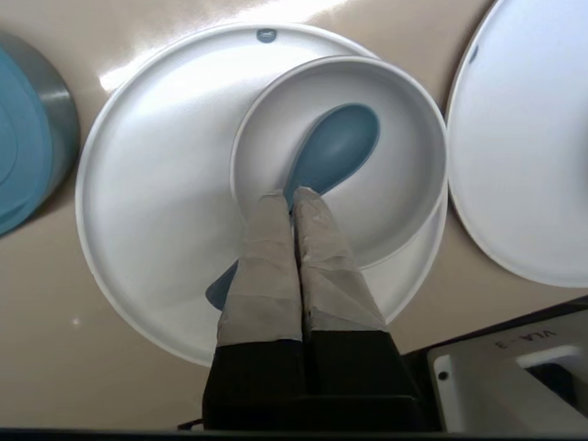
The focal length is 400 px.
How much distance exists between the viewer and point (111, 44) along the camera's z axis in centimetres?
23.0

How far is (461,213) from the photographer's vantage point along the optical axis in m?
0.291

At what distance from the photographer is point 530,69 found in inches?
10.45

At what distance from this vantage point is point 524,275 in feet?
1.045

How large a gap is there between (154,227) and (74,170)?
0.062 m

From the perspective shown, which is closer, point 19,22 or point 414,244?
point 19,22

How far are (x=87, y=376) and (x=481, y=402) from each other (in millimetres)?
411

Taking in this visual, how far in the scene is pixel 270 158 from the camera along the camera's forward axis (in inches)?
9.16

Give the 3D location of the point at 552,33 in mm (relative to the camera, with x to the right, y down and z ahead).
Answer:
(155, -113, 260)

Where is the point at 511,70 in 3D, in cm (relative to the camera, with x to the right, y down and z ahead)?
(13.3, -9.3, 26.3)

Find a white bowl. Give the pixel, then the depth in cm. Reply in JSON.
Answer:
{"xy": [402, 182], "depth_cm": 24.0}

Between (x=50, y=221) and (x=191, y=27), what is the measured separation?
6.22 inches

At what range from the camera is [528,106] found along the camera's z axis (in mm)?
273

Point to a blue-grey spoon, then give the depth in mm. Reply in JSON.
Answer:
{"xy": [337, 144], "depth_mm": 232}

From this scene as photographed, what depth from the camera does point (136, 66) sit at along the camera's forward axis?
0.771ft

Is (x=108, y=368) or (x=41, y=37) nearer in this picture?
(x=41, y=37)

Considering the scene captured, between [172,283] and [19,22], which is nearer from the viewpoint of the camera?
[19,22]

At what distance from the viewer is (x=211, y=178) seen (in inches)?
10.22

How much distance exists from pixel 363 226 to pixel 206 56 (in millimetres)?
138
